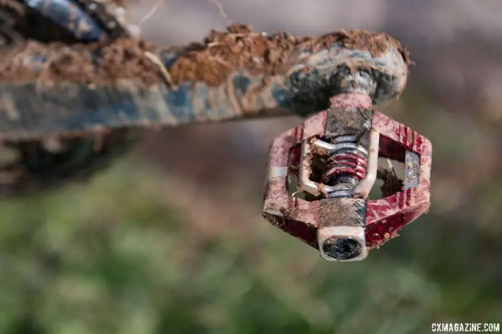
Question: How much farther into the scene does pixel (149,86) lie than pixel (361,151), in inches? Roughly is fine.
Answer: 2 in.

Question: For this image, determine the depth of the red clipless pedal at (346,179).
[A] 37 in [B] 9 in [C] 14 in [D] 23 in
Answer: [C]

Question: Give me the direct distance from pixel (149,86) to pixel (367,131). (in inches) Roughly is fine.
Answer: 5 in.

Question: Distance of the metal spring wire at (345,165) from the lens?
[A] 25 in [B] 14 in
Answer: [B]

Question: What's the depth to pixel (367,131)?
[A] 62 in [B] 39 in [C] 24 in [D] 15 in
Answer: [D]

